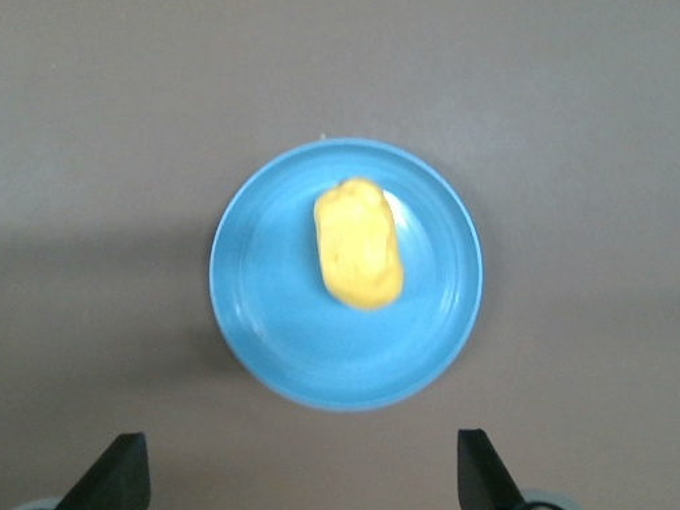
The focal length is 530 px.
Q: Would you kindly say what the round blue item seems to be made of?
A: Plastic
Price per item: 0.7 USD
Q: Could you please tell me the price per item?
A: The price per item is 0.7 USD.
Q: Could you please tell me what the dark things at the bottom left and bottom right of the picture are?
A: Gripper fingers
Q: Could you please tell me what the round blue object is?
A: The round blue object is a plate.
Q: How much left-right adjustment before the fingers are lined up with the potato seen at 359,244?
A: 28 mm to the right.
